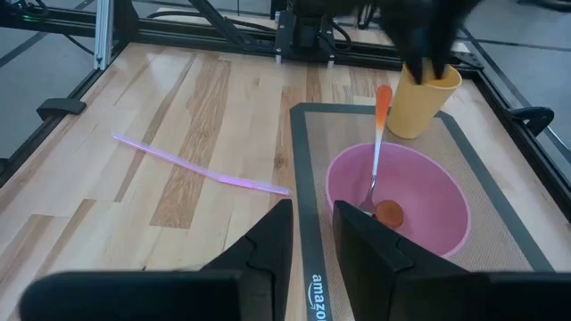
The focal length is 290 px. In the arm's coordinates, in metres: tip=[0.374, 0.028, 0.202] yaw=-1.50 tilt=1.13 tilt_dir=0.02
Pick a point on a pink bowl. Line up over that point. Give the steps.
Pink bowl: at (415, 183)
Where the gripper would land: below the image
Gap right in the image ≈ 0.163 m
Gap up in the image ≈ 0.162 m
Image right, in the arm's axes = (cos(yaw), sin(yaw)) = (cos(-1.50), sin(-1.50)) = (0.071, -0.997)
Image up, in the arm's axes = (-sin(yaw), cos(yaw)) = (0.997, 0.071)
Move = gap right × image right + gap up × image up = 0.163 × (0.071, -0.997) + 0.162 × (0.997, 0.071) = (0.173, -0.151) m
Target = tip + move = (0.374, 0.028) + (0.173, -0.151) = (0.547, -0.123) m
Distance to move = √(0.173² + (-0.151)²) = 0.230 m
Lined up to begin with (within 0.02 m)? 0.230 ≥ 0.02, so no
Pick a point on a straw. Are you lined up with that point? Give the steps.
Straw: at (227, 179)
Where the gripper would land: below the image
Gap right in the image ≈ -0.069 m
Gap up in the image ≈ 0.183 m
Image right, in the arm's axes = (cos(yaw), sin(yaw)) = (cos(-1.50), sin(-1.50)) = (0.071, -0.997)
Image up, in the arm's axes = (-sin(yaw), cos(yaw)) = (0.997, 0.071)
Move = gap right × image right + gap up × image up = -0.069 × (0.071, -0.997) + 0.183 × (0.997, 0.071) = (0.178, 0.082) m
Target = tip + move = (0.374, 0.028) + (0.178, 0.082) = (0.552, 0.110) m
Distance to move = √(0.178² + 0.082²) = 0.196 m
Lined up (within 0.02 m)? 0.196 ≥ 0.02, so no
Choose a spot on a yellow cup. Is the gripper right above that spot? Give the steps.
Yellow cup: at (419, 101)
Where the gripper would land: below the image
Gap right in the image ≈ 0.190 m
Gap up in the image ≈ 0.281 m
Image right, in the arm's axes = (cos(yaw), sin(yaw)) = (cos(-1.50), sin(-1.50)) = (0.071, -0.997)
Image up, in the arm's axes = (-sin(yaw), cos(yaw)) = (0.997, 0.071)
Move = gap right × image right + gap up × image up = 0.190 × (0.071, -0.997) + 0.281 × (0.997, 0.071) = (0.294, -0.169) m
Target = tip + move = (0.374, 0.028) + (0.294, -0.169) = (0.668, -0.141) m
Distance to move = √(0.294² + (-0.169)²) = 0.339 m
Lined up (within 0.02 m)? 0.339 ≥ 0.02, so no
